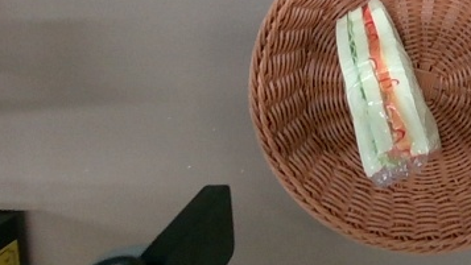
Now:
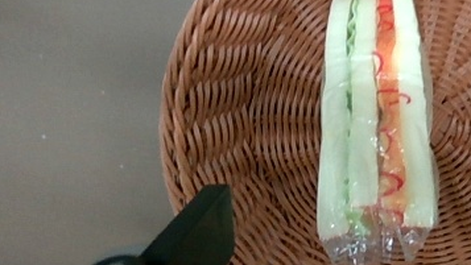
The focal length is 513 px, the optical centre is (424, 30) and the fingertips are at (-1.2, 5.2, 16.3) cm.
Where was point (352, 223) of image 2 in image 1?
[382, 163]
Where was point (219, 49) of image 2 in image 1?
[276, 82]
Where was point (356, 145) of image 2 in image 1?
[373, 119]
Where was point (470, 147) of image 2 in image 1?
[457, 92]
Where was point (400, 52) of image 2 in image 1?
[385, 52]
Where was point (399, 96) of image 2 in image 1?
[391, 81]
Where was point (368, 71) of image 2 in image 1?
[369, 71]
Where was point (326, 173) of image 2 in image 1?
[360, 139]
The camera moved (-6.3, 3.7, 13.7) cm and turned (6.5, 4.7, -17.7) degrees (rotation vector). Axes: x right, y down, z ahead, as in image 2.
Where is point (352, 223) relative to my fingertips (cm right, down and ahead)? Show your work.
Match in image 1: (382, 163)
Lens distortion: small
With the camera's turn undone = (382, 163) rotated by (-6.5, -4.7, 17.7) degrees = (288, 202)
Parallax in x = 288 - 352 = -64 px
Pixels from centre = 288 - 424 = -136 px
Depth = (focal length × move right - pixels from centre × move ahead) / parallax = (513 × (-6.3) - (-136) × 13.7) / (-64) = (-3231.9 - (-1863.2)) / (-64) = -1368.7 / (-64) = 21.4 cm
Right of the camera = (x - centre x) × depth / focal length = (352 - 424) × 21.4 / 513 = -3.0 cm
Down from the camera = (y - centre y) × depth / focal length = (223 - 30) × 21.4 / 513 = 8.1 cm
From the fingertips = (right, down, depth) - fingertips = (-3.0, 8.1, 21.4) - (-1.2, 5.2, 16.3) = (-1.8, 2.9, 5.1) cm
Between the fingers? no
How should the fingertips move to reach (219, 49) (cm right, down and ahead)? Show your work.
Match in image 1: (276, 82)
Lens distortion: small
With the camera's turn undone = (276, 82) rotated by (-6.5, -4.7, 17.7) degrees = (209, 87)
Parallax in y = 87 - 49 = 38 px
Pixels from centre = 87 - 30 = 57 px
Depth = (focal length × move down - pixels from centre × move ahead) / parallax = (513 × 3.7 - 57 × 13.7) / 38 = (1898.1 - 780.9) / 38 = 1117.2 / 38 = 29.4 cm
Right of the camera = (x - centre x) × depth / focal length = (219 - 424) × 29.4 / 513 = -11.7 cm
Down from the camera = (y - centre y) × depth / focal length = (49 - 30) × 29.4 / 513 = 1.1 cm
From the fingertips = (right, down, depth) - fingertips = (-11.7, 1.1, 29.4) - (-1.2, 5.2, 16.3) = (-10.5, -4.1, 13.1) cm
Between the fingers? no
